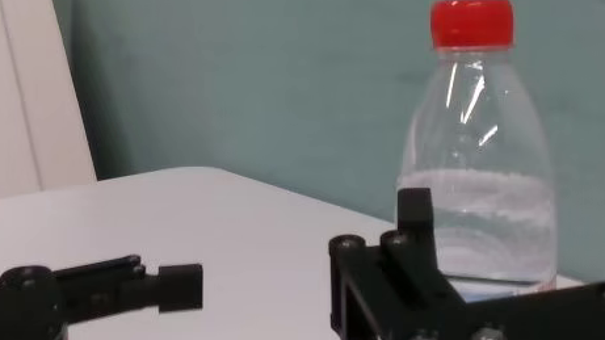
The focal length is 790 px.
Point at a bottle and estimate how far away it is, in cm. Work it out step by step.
Position in the image: (477, 148)
Opposite edges: (403, 157), (544, 139)
Span in the image = sqrt((544 - 403)^2 + (157 - 139)^2) = 142 px
Physical span: about 5.4 cm
Depth = focal length * physical span / span in the image = 790 * 5.4 / 142 = 30.0 cm
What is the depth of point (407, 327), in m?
0.110
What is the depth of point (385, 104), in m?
0.772
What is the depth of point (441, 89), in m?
0.302
